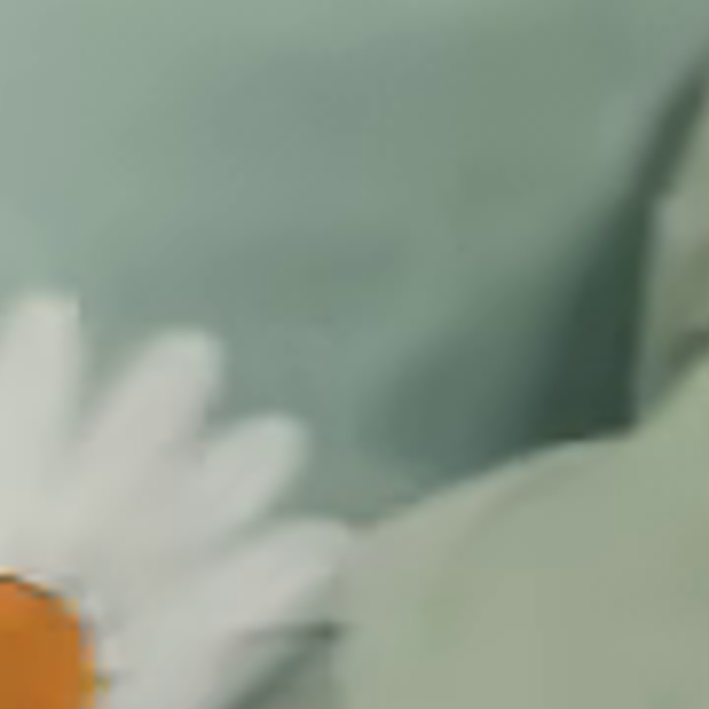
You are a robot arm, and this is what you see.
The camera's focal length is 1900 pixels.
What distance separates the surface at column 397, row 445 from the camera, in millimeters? 293
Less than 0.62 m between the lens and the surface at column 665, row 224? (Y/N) Y
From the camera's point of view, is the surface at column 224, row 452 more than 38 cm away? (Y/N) N
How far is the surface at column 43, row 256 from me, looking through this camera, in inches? 10.6
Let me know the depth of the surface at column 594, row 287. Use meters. 0.302
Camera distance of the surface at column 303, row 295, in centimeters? 28.5
